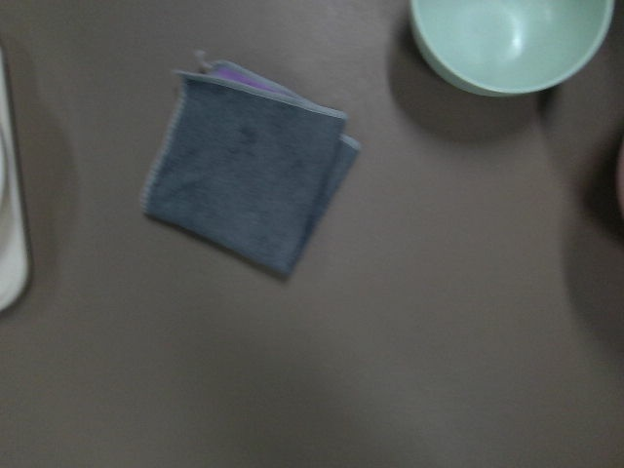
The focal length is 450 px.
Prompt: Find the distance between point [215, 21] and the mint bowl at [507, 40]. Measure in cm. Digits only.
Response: 22.0

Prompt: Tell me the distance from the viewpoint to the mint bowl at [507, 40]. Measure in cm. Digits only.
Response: 33.2

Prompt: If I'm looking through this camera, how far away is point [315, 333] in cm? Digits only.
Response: 34.0

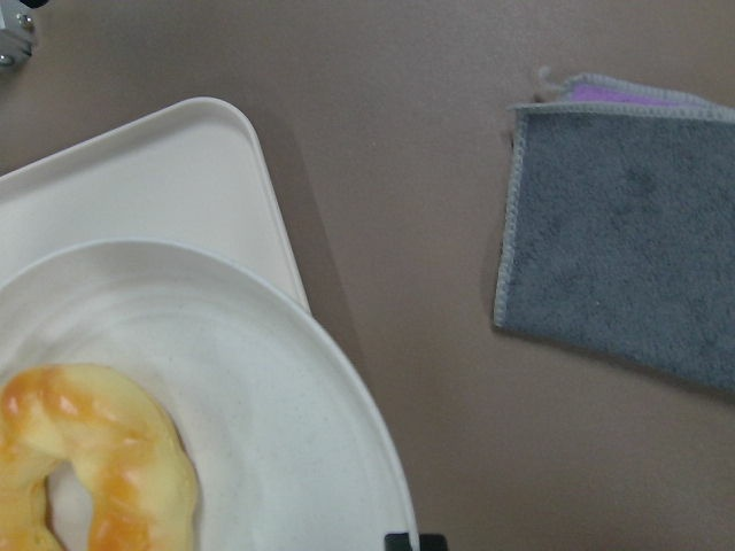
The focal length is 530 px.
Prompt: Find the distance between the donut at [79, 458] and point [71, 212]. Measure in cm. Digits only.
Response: 15.9

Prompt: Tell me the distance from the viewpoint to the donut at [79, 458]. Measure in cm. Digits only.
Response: 20.7

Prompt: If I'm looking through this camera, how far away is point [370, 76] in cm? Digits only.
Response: 28.6

